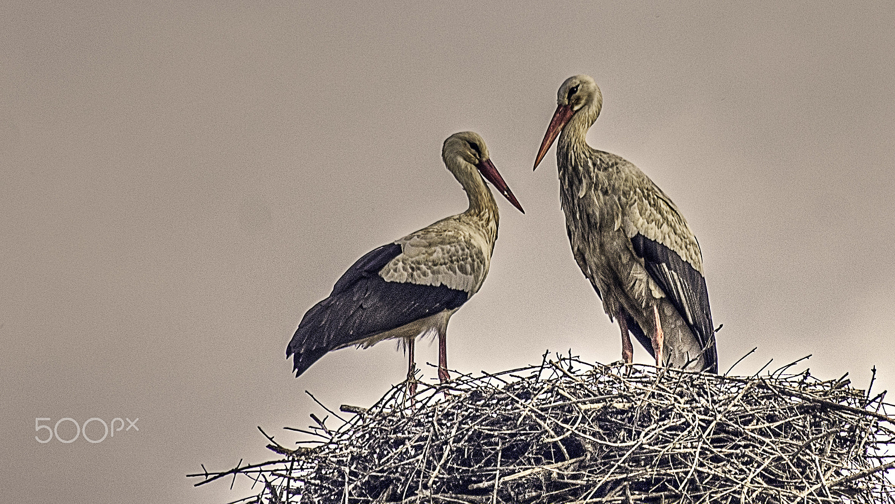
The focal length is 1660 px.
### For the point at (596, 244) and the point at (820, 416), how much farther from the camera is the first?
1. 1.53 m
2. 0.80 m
2. 0.80 m

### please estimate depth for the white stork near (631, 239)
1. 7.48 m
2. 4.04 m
2. 4.04 m

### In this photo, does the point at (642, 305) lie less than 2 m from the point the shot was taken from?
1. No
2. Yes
1. No

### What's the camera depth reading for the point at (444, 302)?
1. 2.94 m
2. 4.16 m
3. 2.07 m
2. 4.16 m

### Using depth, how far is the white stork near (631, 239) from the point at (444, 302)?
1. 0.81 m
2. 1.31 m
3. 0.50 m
3. 0.50 m

